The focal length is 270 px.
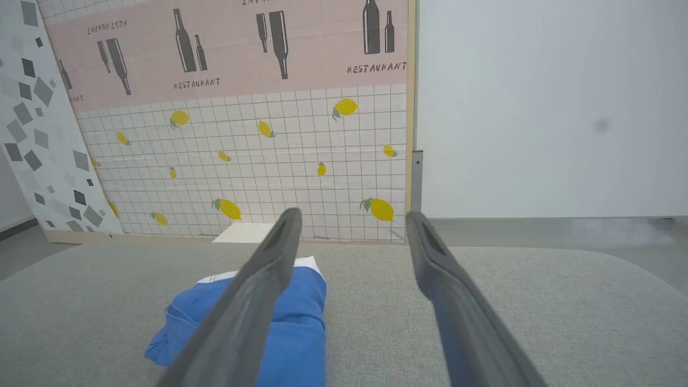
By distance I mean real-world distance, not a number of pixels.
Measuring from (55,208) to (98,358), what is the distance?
1.481 metres

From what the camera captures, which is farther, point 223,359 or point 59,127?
point 59,127

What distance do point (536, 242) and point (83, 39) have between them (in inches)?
71.98

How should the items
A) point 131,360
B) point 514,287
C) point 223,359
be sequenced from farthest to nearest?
1. point 514,287
2. point 131,360
3. point 223,359

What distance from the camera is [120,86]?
91.5cm

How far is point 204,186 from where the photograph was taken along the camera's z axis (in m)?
1.023

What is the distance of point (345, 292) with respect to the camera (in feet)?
1.107

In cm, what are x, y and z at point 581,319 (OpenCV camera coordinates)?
(25.5, 13.8, 27.5)

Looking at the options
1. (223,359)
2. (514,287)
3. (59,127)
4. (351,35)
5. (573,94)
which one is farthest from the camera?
(59,127)

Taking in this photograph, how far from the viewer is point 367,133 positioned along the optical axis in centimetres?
84.7

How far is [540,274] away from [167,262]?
0.567 meters

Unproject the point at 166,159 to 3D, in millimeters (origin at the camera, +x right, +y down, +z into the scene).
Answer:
(-675, -123, 1003)

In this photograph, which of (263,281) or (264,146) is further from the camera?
(264,146)

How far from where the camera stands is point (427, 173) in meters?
1.007

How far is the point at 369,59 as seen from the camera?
77.3 centimetres

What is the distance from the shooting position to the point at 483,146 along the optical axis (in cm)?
93.8

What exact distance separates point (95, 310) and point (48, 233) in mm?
1542

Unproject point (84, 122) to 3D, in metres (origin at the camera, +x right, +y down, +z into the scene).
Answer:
(-1.014, -0.271, 0.997)

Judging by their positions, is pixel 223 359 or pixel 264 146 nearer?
pixel 223 359

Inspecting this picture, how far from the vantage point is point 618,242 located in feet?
3.250

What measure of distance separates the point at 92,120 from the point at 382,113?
3.610 ft

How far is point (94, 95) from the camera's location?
945 millimetres

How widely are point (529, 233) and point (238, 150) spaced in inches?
45.43
